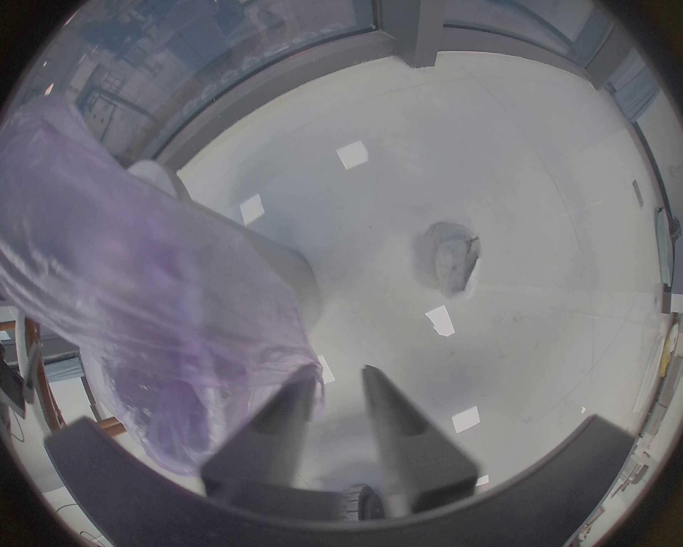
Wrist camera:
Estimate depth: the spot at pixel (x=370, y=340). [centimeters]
roughly 27.8 cm

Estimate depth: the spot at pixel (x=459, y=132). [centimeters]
roughly 26.7 cm

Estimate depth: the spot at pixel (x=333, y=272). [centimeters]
roughly 29.3 cm

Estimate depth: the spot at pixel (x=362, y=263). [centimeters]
roughly 28.6 cm

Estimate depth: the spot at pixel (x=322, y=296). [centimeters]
roughly 29.3 cm

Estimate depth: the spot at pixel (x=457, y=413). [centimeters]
roughly 24.3 cm

